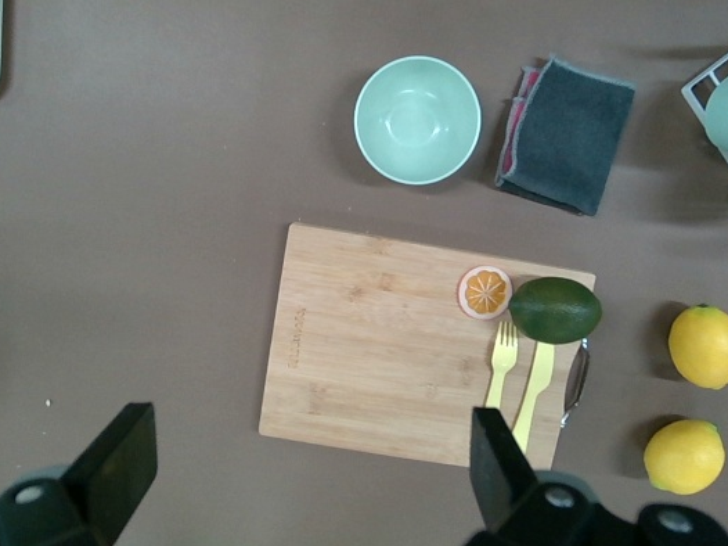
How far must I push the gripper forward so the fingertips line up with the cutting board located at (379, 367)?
401 mm

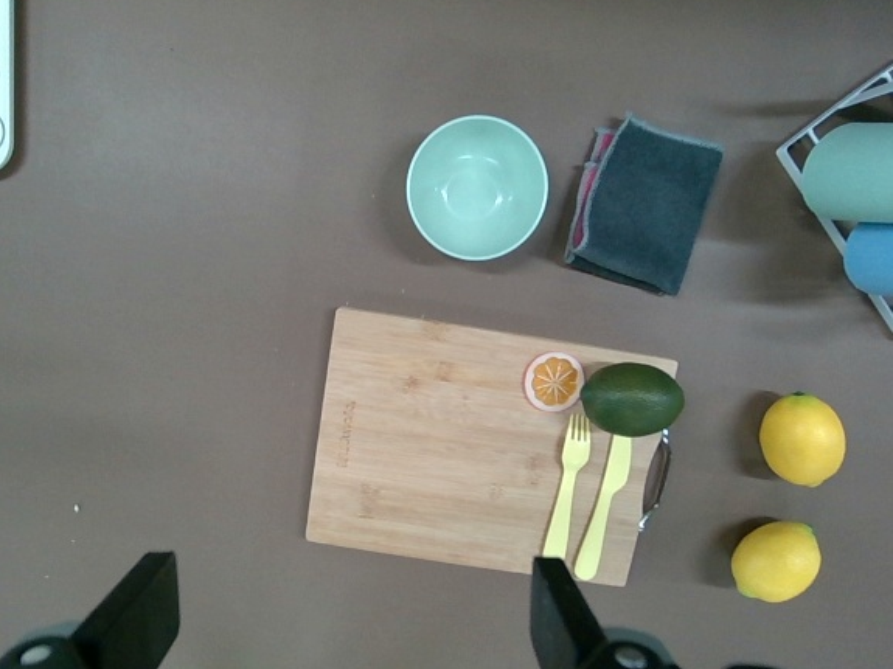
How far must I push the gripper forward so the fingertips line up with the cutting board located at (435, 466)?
417 mm

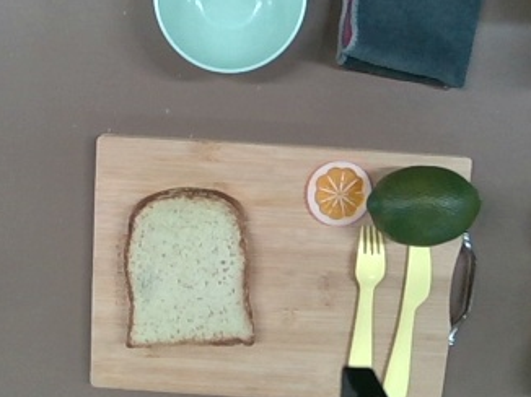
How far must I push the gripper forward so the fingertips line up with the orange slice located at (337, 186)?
386 mm

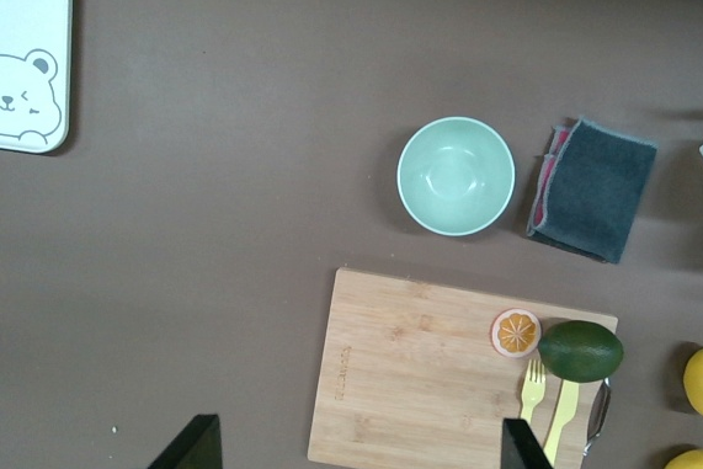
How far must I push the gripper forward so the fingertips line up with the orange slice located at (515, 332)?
374 mm

